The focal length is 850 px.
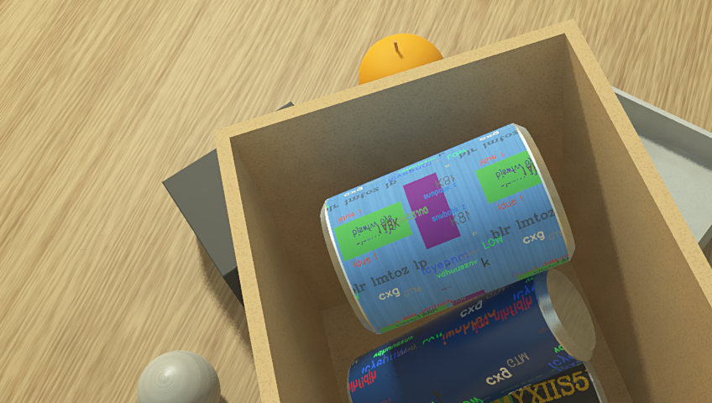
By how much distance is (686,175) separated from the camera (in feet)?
2.072

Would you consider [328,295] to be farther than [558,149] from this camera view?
Yes

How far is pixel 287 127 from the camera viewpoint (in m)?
0.453

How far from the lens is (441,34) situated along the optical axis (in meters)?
0.757

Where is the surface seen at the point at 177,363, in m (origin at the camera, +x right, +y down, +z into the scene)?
(-0.120, 0.109, 0.570)

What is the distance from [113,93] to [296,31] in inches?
7.12

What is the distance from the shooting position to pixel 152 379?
0.566 meters

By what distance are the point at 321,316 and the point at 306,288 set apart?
5.1 cm

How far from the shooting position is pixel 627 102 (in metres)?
0.647

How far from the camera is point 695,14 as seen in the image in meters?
0.714

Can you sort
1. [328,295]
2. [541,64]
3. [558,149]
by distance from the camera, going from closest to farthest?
[541,64] < [558,149] < [328,295]

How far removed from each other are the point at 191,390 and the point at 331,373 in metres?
0.094

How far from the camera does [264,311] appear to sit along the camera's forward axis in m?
0.394

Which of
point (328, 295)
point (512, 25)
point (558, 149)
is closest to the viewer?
point (558, 149)

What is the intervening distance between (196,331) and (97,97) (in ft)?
0.905

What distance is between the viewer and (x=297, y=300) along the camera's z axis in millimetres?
521

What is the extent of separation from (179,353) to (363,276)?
0.761ft

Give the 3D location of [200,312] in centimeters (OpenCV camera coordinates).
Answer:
(-11.9, 8.5, 65.1)

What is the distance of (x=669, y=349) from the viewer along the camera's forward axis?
43.1 centimetres

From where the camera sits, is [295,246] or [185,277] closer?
[295,246]

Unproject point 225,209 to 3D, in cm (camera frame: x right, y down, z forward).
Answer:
(-9.4, 0.6, 60.9)

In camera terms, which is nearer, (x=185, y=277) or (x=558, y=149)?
(x=558, y=149)

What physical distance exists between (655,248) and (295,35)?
470 millimetres
